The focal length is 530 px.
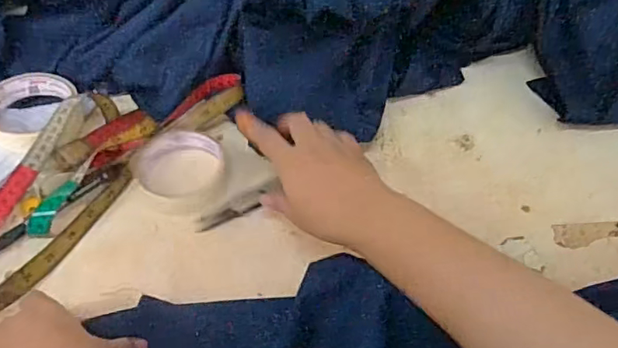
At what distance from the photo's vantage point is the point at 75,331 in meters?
0.33

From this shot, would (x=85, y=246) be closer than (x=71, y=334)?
No

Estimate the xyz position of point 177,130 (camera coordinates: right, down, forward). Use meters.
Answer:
(-0.127, -0.042, 0.513)

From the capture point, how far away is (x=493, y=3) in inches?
22.32

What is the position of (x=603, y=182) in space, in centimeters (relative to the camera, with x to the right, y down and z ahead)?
(28.1, 0.8, 50.2)

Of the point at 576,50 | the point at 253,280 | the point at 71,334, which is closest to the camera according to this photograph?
the point at 71,334

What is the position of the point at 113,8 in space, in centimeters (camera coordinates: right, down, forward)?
(-20.4, -17.2, 56.0)

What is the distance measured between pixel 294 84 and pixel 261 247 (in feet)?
0.53

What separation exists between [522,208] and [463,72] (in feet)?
0.59

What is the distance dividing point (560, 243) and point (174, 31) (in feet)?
1.38

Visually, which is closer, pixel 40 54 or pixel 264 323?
pixel 264 323

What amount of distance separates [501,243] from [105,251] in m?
0.34

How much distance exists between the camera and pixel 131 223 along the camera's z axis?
0.46m

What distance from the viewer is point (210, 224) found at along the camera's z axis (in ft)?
1.51

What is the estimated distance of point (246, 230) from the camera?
17.73 inches

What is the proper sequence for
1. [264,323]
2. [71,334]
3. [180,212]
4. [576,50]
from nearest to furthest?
1. [71,334]
2. [264,323]
3. [180,212]
4. [576,50]

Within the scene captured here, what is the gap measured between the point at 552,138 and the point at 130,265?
41.7cm

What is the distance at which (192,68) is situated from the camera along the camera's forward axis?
0.55 meters

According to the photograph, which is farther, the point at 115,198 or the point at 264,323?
the point at 115,198

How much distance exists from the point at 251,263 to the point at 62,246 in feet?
0.53

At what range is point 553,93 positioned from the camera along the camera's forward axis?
0.56 meters

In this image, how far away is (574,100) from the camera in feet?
1.77

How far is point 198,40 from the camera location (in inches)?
21.45
